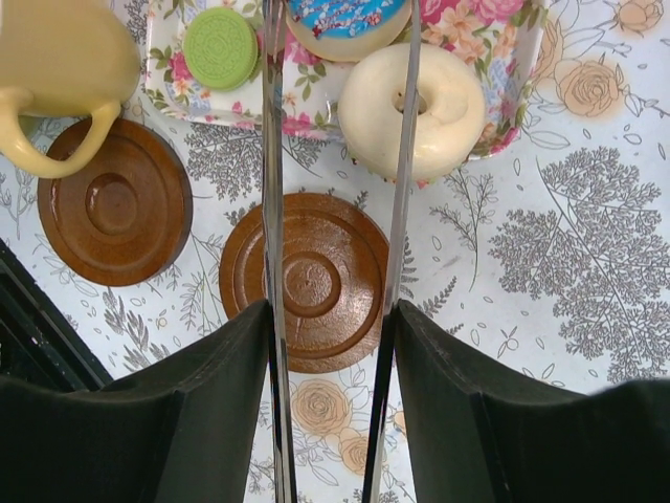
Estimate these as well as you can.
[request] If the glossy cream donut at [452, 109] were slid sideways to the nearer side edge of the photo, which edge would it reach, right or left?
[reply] Right
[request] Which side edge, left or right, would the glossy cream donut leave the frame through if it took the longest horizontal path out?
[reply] Left
